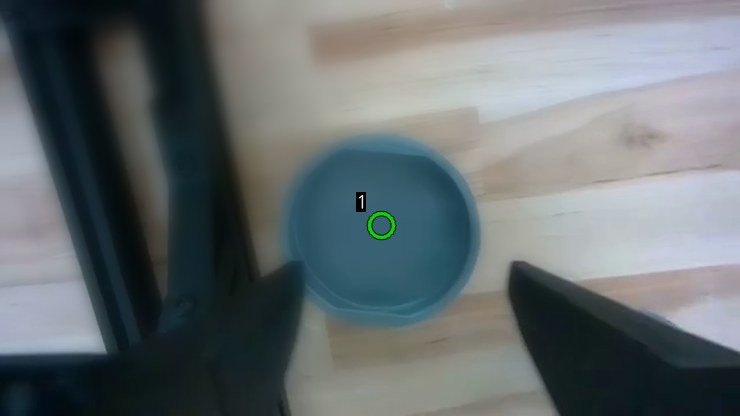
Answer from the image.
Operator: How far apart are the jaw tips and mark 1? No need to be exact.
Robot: It's 2 centimeters.
